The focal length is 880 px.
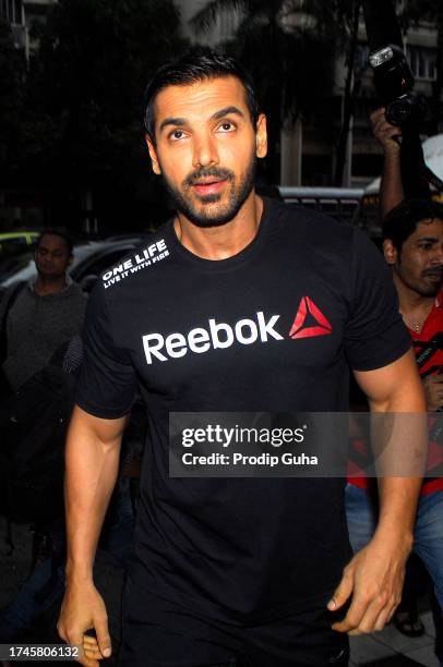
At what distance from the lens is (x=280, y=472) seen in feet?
7.80

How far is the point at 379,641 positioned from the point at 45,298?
2924mm

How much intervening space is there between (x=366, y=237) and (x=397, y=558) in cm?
86

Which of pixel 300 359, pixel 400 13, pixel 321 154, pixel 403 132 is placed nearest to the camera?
pixel 300 359

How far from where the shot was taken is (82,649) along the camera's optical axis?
2406 mm

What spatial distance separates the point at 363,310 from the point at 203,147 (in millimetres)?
605

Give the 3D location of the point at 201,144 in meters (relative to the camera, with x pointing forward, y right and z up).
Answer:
(2.33, -0.05, 0.50)

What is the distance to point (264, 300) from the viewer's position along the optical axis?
2340mm

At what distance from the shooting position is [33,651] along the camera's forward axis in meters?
4.11

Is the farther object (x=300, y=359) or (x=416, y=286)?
(x=416, y=286)

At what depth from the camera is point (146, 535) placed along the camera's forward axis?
2.54 metres

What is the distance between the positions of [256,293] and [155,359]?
0.33 metres

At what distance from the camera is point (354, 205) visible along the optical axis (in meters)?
22.4

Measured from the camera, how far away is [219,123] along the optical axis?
93.0 inches

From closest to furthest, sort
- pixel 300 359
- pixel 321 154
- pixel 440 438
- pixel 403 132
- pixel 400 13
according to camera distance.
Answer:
pixel 300 359
pixel 440 438
pixel 403 132
pixel 400 13
pixel 321 154

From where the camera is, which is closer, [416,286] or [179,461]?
[179,461]

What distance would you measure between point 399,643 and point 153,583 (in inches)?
90.5

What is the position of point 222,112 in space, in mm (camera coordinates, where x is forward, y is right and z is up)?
(2361, 1, 595)

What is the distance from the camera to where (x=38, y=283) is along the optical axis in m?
5.84

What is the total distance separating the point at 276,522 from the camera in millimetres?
2340

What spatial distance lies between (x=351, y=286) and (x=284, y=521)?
654 mm

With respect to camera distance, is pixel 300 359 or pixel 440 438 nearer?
pixel 300 359

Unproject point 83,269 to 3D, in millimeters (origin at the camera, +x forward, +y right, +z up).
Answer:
(8953, -1410, 652)
